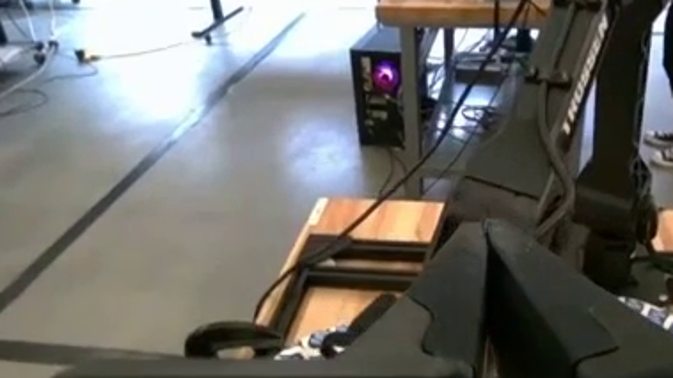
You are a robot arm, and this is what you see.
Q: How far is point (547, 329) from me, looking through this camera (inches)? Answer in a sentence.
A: Point (547, 329) is at a depth of 2.6 in.
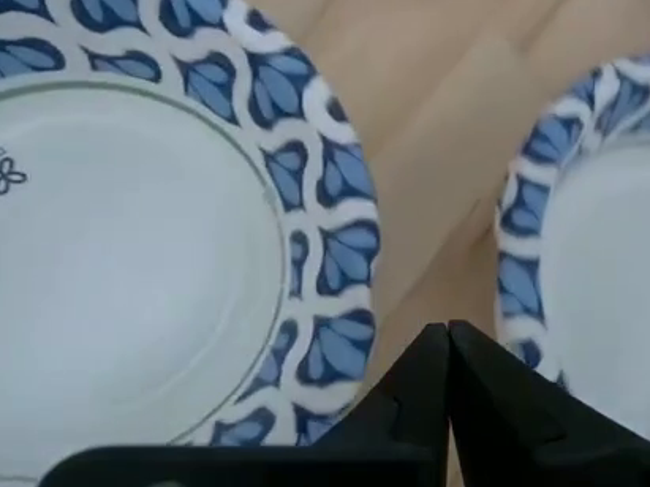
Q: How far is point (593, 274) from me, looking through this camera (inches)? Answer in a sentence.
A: Point (593, 274) is at a depth of 7.8 in.
